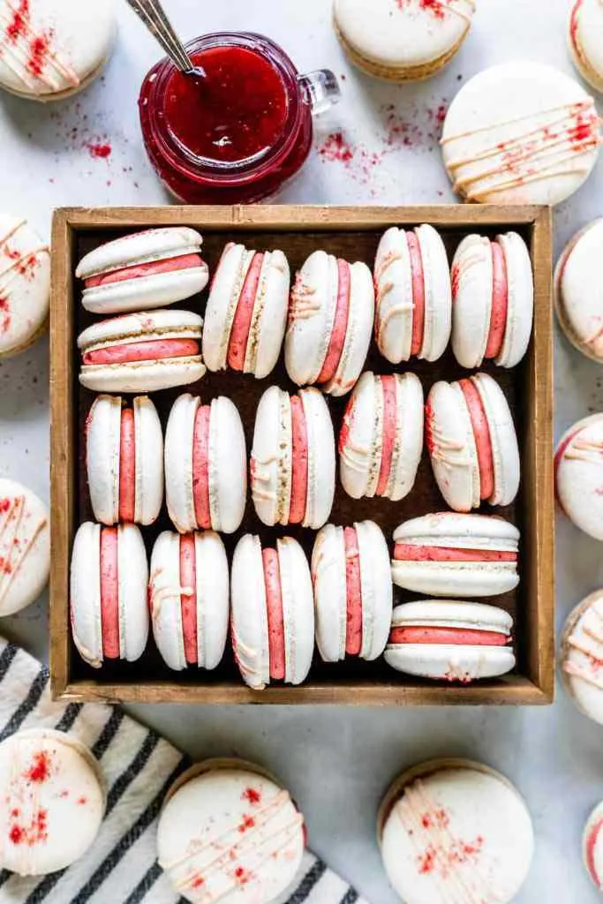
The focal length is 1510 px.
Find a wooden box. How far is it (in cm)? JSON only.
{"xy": [246, 397], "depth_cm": 60.8}
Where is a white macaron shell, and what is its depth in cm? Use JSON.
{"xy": [251, 613], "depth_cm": 57.4}
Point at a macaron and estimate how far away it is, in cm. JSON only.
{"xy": [270, 611], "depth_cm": 57.7}
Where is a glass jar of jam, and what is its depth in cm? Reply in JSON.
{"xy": [230, 119], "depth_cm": 59.6}
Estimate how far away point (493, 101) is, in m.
0.630
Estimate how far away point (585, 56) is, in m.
0.640
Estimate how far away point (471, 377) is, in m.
0.599
